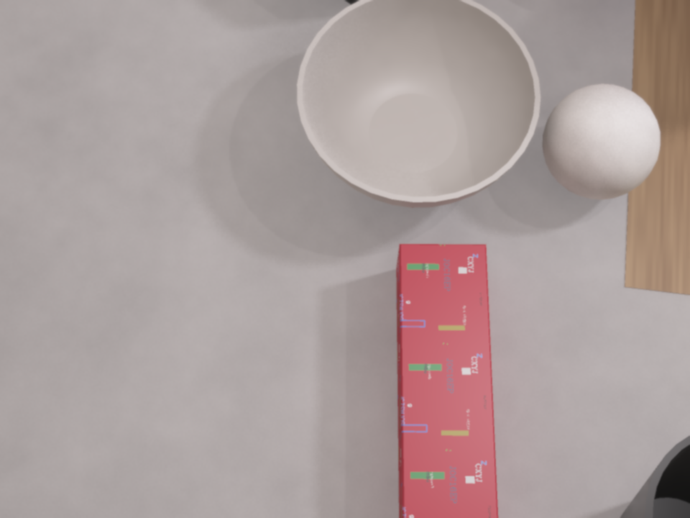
[request] What is the depth value of the point at (491, 167), in millimetres? Digits only.
[reply] 580
[request] How far from the camera would you say the ball at (601, 142) is, in millimetres? Digits only.
[reply] 547
[request] Is the gap between the camera and the bowl at (418, 99) smaller than 250 millimeters? (Y/N)
[reply] N.
[request] Determine whether the point at (451, 437) is located at a distance greater than 700 millimeters from the camera. (Y/N)
[reply] N.
[request] Calculate the distance from the bowl at (418, 99) to the point at (113, 170). In millimetres, please. Digits only.
[reply] 181
[request] What is the distance between the camera and the point at (297, 41), in millimetres? Digits only.
[reply] 637
[request] please estimate depth for the point at (113, 170)
In millimetres, please. Digits only.
[reply] 606
[request] Estimate how far from the lens the point at (409, 170) is. In millimetres, please. Digits only.
[reply] 602
